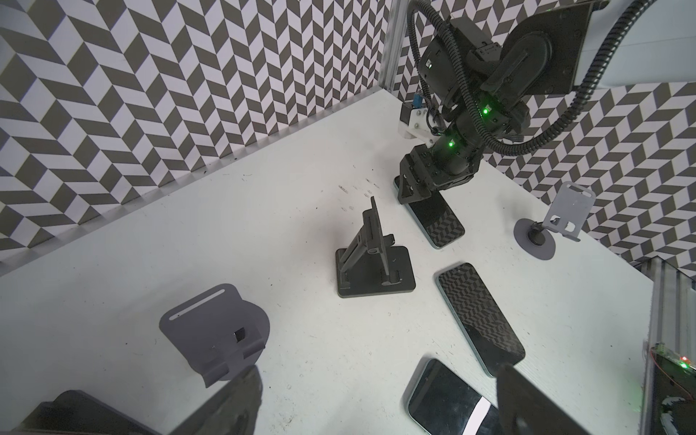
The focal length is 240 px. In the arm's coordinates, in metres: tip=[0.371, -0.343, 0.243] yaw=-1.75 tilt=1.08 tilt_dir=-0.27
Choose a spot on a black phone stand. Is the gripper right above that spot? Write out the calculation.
Black phone stand: pixel (371, 274)
Where the gripper would land: (341, 405)
Gap right in the picture: about 0.034 m
Gap up in the picture: about 0.148 m
Picture right, in the arm's axes = (cos(yaw), sin(yaw)) = (cos(-1.75), sin(-1.75)) = (-0.178, -0.984)
Picture up, in the arm's axes = (-sin(yaw), cos(yaw)) = (0.984, -0.178)
Move = gap right * picture right + gap up * picture up = 0.034 * (-0.178, -0.984) + 0.148 * (0.984, -0.178) = (0.140, -0.060) m
Target = tip + move = (0.371, -0.343) + (0.140, -0.060) = (0.511, -0.403) m
Length of the move = sqrt(0.140^2 + (-0.060)^2) = 0.152 m
Lined up (within 0.02 m)? 0.152 >= 0.02, so no
